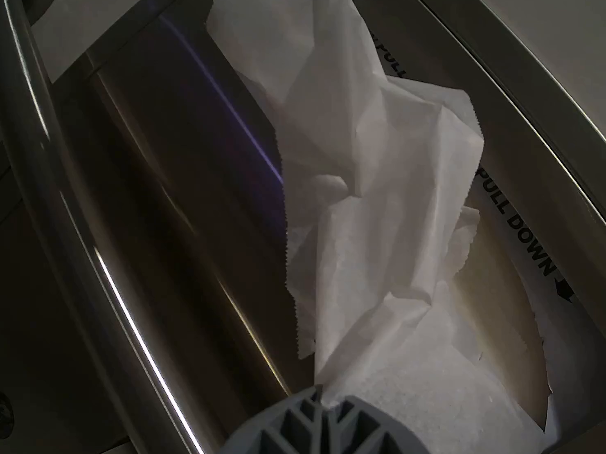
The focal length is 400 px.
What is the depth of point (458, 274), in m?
0.206
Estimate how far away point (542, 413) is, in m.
0.195
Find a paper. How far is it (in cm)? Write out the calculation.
Location: (380, 151)
Opposite edges: (287, 220), (476, 167)
Apparent span = sqrt((476 - 287)^2 + (220 - 167)^2) = 196 px
Actual span ≈ 7.4 cm
Distance = focal length * actual span / apparent span = 400 * 7.4 / 196 = 15.1 cm
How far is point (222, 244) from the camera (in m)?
0.231
